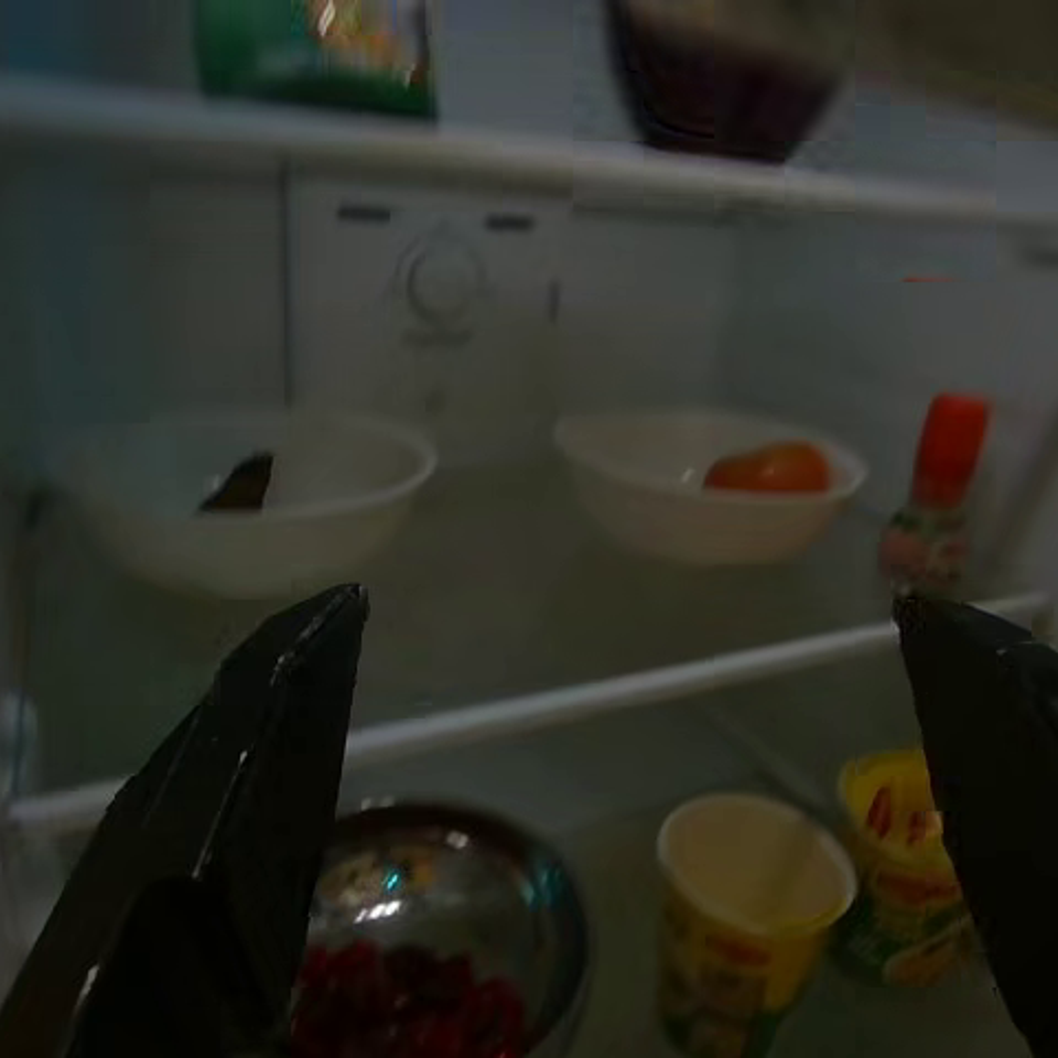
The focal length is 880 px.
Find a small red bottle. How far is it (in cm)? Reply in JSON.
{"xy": [922, 541], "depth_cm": 42.9}
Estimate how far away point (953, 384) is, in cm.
45.9
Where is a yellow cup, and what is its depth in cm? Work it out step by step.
Pixel: (761, 880)
Edges: (662, 925), (829, 925)
Span in the image = 829 - 662 = 167 px
Physical span ~ 7.4 cm
Depth = focal length * physical span / span in the image = 880 * 7.4 / 167 = 39.0 cm
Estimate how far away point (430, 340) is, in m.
0.517
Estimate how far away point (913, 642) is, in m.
0.100
